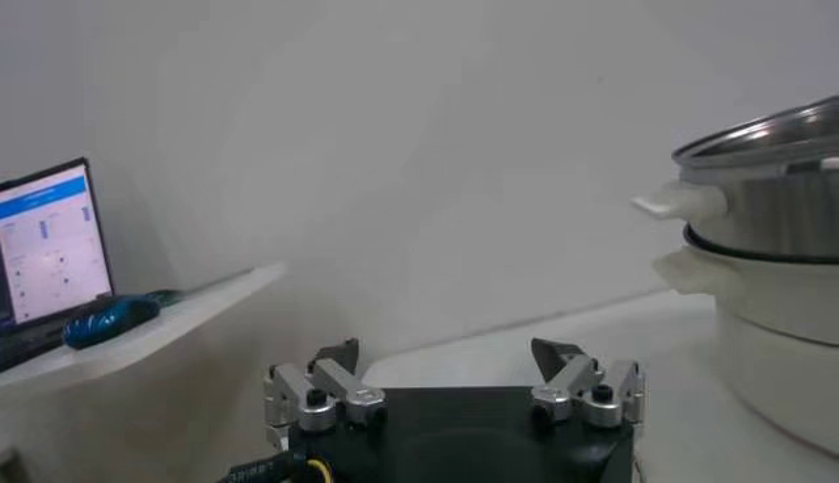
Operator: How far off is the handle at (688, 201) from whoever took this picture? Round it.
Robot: The camera is 31 cm from the handle at (688, 201).
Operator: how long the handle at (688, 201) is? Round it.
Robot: Roughly 6 cm at its longest.
